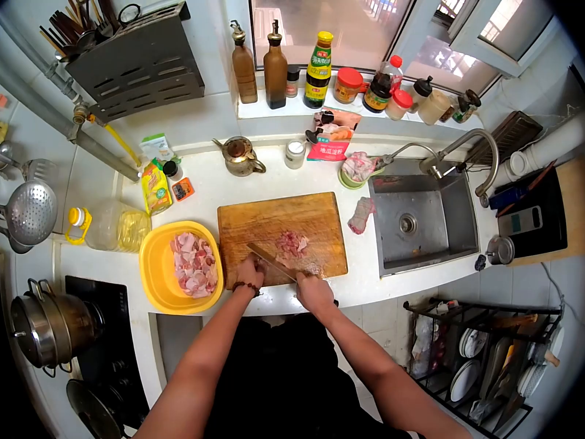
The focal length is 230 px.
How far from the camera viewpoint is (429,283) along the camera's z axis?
719 millimetres

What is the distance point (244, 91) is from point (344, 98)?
12.30 inches

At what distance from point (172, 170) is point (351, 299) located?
29.43 inches

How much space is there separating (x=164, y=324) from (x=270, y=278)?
51.0 cm

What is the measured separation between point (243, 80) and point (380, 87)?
401mm

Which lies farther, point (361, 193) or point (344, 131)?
point (361, 193)

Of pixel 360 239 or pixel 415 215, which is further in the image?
pixel 415 215

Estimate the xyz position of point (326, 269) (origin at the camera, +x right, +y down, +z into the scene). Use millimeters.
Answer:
(108, 158, 694)

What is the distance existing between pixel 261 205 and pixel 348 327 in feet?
1.46

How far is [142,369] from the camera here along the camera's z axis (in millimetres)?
588

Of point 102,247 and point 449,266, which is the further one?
point 449,266

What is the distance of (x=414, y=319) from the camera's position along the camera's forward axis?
4.265ft

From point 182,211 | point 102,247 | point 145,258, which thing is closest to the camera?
point 102,247

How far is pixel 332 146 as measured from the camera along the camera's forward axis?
2.330 ft

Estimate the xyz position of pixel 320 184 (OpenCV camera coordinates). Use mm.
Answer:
(98, -119, 763)

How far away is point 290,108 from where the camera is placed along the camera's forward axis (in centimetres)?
64.8

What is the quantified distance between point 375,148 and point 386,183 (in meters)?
0.15

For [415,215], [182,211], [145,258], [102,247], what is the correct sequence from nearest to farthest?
[102,247], [145,258], [182,211], [415,215]

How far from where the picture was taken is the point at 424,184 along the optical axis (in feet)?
3.05

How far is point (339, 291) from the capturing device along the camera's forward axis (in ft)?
2.33

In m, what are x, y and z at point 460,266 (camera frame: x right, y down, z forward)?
(0.674, 0.190, 0.697)

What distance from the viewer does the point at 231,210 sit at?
0.70 metres

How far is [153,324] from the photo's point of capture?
0.65 meters
